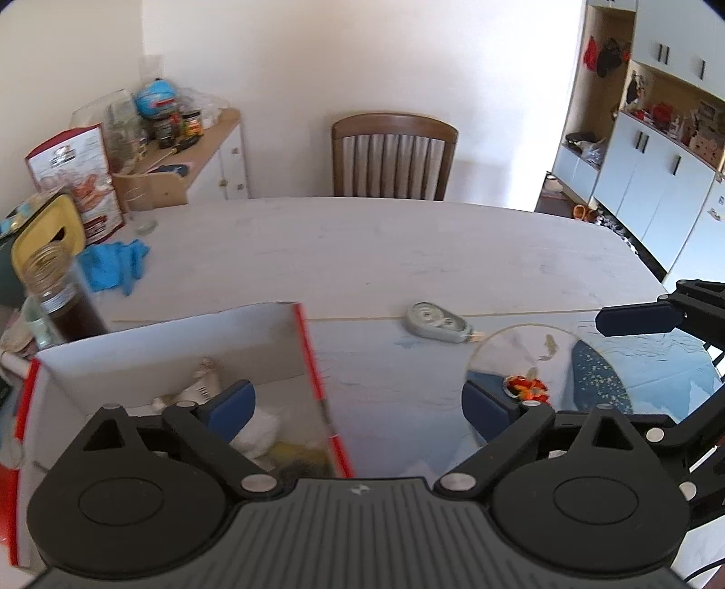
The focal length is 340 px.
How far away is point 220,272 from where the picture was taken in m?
0.456

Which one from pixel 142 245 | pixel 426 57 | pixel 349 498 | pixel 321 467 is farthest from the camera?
pixel 426 57

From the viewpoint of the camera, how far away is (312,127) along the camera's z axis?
108.5 centimetres

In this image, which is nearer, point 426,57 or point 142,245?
point 142,245

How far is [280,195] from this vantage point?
1.255m

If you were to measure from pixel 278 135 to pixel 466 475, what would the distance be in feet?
4.075

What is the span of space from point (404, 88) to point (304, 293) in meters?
0.961

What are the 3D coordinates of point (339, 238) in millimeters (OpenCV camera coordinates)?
(-31, -100, 524)

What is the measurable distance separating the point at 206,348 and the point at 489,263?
419 mm

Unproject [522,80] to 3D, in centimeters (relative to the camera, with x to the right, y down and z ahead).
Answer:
(62.5, -84.6, 98.1)

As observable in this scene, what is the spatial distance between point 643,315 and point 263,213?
0.567m

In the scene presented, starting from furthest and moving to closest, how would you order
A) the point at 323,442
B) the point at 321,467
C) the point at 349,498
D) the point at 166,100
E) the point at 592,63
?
the point at 592,63, the point at 166,100, the point at 323,442, the point at 321,467, the point at 349,498

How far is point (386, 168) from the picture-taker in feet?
3.827

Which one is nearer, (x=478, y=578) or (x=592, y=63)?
(x=478, y=578)

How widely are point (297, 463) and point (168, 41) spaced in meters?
1.280

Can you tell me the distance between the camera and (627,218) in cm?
182.7

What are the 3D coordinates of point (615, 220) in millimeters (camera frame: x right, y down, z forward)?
(1964, -624, 1997)

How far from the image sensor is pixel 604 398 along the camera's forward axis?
1.075 feet

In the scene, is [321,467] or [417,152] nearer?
[321,467]

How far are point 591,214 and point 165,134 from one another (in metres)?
2.825

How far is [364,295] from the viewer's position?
437 mm

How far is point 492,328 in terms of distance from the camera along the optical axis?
1.330 feet

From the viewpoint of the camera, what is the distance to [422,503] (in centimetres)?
5.5
